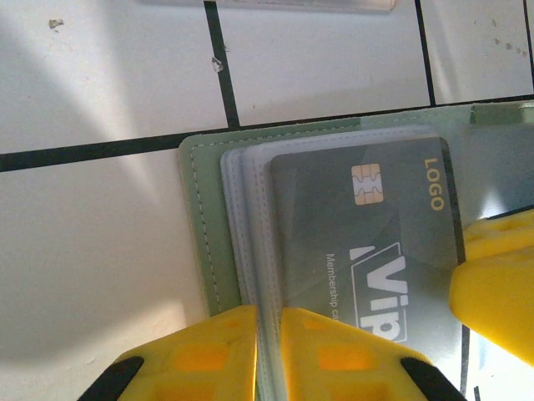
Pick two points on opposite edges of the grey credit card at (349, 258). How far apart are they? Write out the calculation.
Real size ≈ 5.4 cm
Endpoints: (283, 266), (462, 246)
Apparent size = √((462 - 283)² + (266 - 246)²) = 180 px
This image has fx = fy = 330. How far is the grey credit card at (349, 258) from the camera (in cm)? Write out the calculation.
Depth = focal length · real size / apparent size = 330 · 5.4 / 180 = 9.9 cm
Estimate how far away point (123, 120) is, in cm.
8.6
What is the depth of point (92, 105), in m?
0.083
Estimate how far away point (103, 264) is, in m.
0.083
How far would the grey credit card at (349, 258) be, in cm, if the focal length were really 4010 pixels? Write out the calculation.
Depth = focal length · real size / apparent size = 4010 · 5.4 / 180 = 120.3 cm
